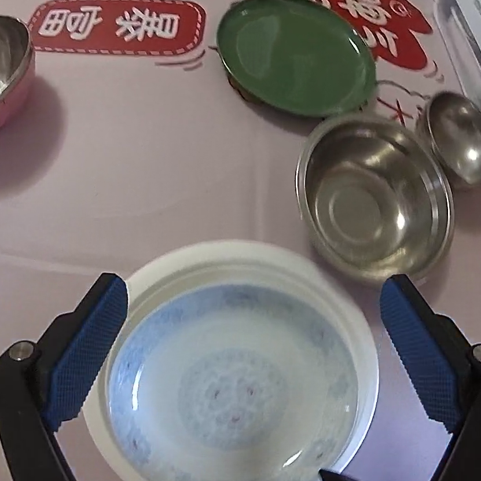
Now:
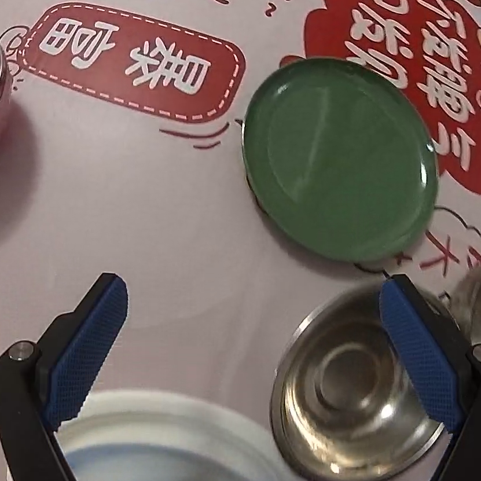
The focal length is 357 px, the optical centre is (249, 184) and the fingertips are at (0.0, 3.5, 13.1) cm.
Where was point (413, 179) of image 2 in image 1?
[355, 58]
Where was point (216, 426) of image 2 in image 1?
[260, 259]
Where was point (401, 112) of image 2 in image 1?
[332, 20]
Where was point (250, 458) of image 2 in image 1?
[297, 285]
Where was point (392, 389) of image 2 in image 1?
[397, 207]
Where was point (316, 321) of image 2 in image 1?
[311, 163]
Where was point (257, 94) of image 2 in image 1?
[220, 28]
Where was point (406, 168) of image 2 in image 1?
[345, 55]
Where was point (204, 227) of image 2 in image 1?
[207, 119]
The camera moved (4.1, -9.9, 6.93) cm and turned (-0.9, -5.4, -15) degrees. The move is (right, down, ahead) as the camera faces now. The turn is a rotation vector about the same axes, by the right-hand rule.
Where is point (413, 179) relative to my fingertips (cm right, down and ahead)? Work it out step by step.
Same point in image 1: (355, 58)
Lens distortion: too large to triangulate
Depth ~ 28.5 cm
Right of the camera ~ 14.1 cm
Down from the camera ~ -0.5 cm
Offset = (right, down, depth) - fingertips = (14.1, -0.5, 28.5) - (0.0, 3.5, 13.1) = (14.1, -4.0, 15.4) cm
Between the fingers? no
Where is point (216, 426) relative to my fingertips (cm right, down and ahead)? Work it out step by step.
Same point in image 1: (260, 259)
Lens distortion: too large to triangulate
Depth ~ 19.2 cm
Right of the camera ~ -2.2 cm
Down from the camera ~ 15.7 cm
Offset = (right, down, depth) - fingertips = (-2.2, 15.7, 19.2) - (0.0, 3.5, 13.1) = (-2.2, 12.2, 6.1) cm
Between the fingers? no
